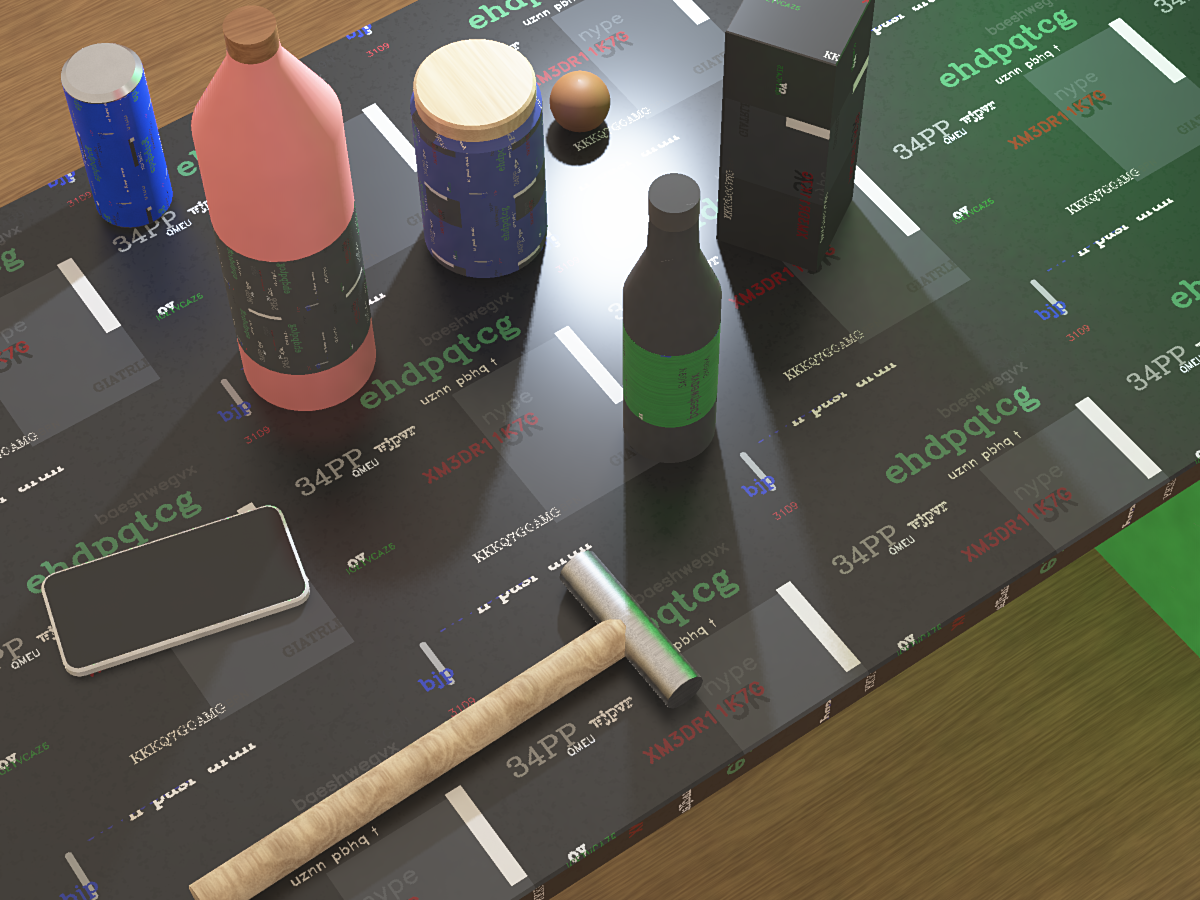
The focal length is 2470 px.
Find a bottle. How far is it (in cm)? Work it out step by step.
Pixel: (671, 331)
Edges: (622, 318), (720, 318)
Apparent size = 720 - 622 = 98 px
Physical size ~ 5.9 cm
Distance = focal length * physical size / apparent size = 2470 * 5.9 / 98 = 148.7 cm
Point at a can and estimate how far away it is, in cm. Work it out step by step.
Pixel: (117, 134)
Edges: (79, 145), (156, 125)
Apparent size = sqrt((156 - 79)**2 + (145 - 125)**2) = 80 px
Physical size ~ 5.2 cm
Distance = focal length * physical size / apparent size = 2470 * 5.2 / 80 = 160.6 cm
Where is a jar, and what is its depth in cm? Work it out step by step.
Pixel: (480, 158)
Edges: (469, 40), (494, 276)
Apparent size = sqrt((494 - 469)**2 + (276 - 40)**2) = 237 px
Physical size ~ 16.4 cm
Distance = focal length * physical size / apparent size = 2470 * 16.4 / 237 = 170.9 cm
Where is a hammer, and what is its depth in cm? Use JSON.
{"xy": [471, 730], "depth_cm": 144.7}
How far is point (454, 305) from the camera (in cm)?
165.5
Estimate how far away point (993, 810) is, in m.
2.289
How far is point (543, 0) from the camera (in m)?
1.815
